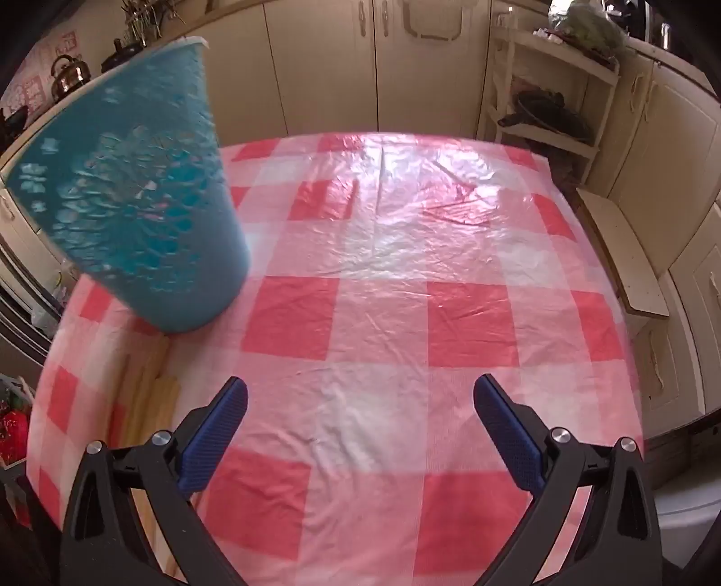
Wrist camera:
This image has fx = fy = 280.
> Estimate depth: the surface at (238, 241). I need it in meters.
0.163
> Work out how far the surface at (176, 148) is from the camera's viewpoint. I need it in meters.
0.084
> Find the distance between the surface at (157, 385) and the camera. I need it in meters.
0.138
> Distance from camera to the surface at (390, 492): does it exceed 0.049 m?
Yep.
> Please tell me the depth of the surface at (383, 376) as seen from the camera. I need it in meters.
0.139
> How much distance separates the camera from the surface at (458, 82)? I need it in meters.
0.667
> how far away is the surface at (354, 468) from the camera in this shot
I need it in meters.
0.112
